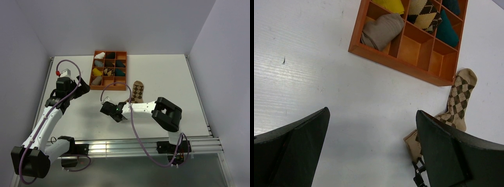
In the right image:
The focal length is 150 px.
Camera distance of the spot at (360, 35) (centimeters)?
26.8 cm.

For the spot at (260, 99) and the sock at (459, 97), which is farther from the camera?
Looks like the sock at (459, 97).

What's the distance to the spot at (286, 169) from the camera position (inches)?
It's 3.2 in away.

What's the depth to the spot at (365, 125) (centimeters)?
Its depth is about 32.6 cm.

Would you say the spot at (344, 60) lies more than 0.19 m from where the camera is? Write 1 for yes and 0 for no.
1

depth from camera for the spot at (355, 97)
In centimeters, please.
The spot at (355, 97) sits about 31.7 cm away.

